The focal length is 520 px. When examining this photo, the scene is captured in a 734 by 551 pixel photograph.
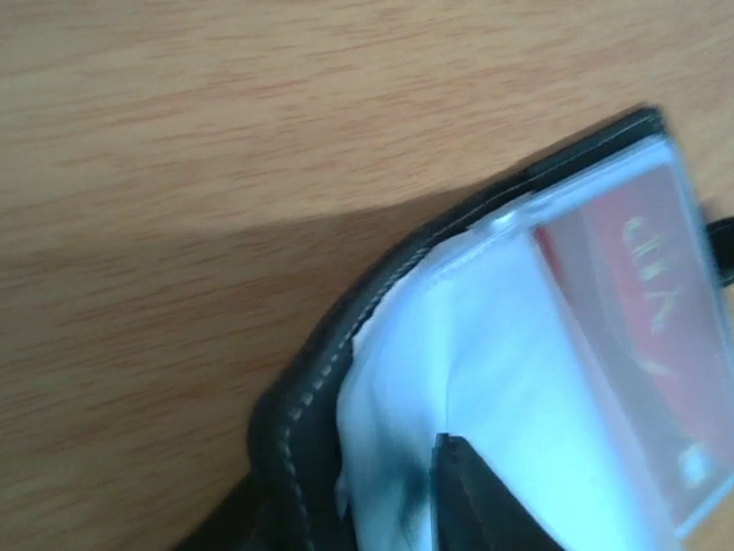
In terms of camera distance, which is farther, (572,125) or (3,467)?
(572,125)

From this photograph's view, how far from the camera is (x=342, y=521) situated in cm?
8.3

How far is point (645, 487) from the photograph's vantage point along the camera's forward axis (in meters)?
0.123

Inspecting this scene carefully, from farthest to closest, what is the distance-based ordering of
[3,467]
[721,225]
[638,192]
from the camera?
[721,225]
[638,192]
[3,467]

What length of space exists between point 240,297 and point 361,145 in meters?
0.040

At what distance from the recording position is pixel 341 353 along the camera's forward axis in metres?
0.086

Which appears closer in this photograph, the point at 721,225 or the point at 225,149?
the point at 225,149

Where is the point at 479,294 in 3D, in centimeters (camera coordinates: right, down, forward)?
(2.2, 0.4, 10.2)

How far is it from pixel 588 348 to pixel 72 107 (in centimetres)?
11.1

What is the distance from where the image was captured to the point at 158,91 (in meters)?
0.090

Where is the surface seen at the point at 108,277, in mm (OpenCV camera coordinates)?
(-43, 0, 86)

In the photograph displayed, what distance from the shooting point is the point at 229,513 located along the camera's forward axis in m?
0.065

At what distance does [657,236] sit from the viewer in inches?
5.11

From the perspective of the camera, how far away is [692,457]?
5.26 inches

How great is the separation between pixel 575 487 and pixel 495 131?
0.082 m

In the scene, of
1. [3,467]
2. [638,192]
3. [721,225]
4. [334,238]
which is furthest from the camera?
[721,225]

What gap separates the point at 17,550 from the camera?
0.259 ft

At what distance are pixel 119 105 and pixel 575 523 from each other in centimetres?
12.0

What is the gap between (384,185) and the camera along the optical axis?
0.110 m

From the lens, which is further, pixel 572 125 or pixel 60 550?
pixel 572 125

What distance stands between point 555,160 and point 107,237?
103 millimetres

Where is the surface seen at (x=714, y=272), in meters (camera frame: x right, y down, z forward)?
(0.096, -0.001, 0.142)

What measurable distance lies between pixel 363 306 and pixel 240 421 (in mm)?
31
